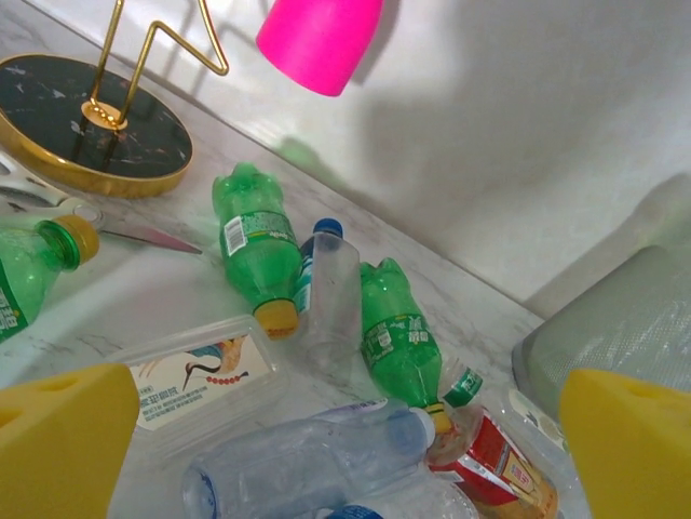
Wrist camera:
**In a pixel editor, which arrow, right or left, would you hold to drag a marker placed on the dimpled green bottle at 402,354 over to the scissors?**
Left

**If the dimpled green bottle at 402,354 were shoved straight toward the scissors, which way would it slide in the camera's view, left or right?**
Left

